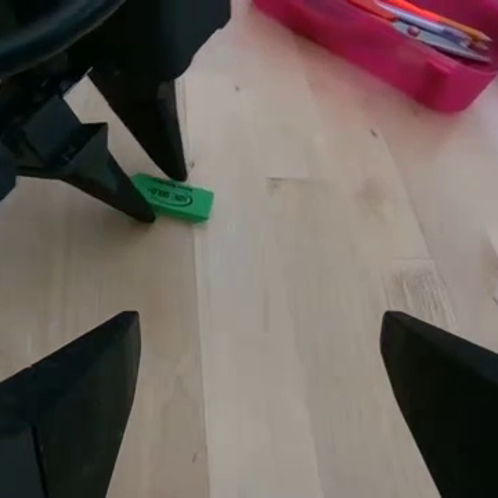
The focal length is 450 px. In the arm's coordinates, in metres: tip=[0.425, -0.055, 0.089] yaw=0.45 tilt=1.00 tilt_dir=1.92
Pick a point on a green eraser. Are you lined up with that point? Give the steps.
Green eraser: pixel (181, 201)
Spot straight below the gripper: (205, 430)
Offset right in the image ≈ -0.016 m
Offset up in the image ≈ 0.116 m
Image right, in the arm's axes = (cos(yaw), sin(yaw)) = (cos(0.45), sin(0.45)) = (0.900, 0.435)
Image up, in the arm's axes = (-sin(yaw), cos(yaw)) = (-0.435, 0.900)
Move = offset right × image right + offset up × image up = -0.016 × (0.900, 0.435) + 0.116 × (-0.435, 0.900) = (-0.065, 0.097) m
Target = tip + move = (0.425, -0.055) + (-0.065, 0.097) = (0.360, 0.042) m
Length of the move = √((-0.065)² + 0.097²) = 0.117 m
Lined up (within 0.02 m)? 0.117 ≥ 0.02, so no
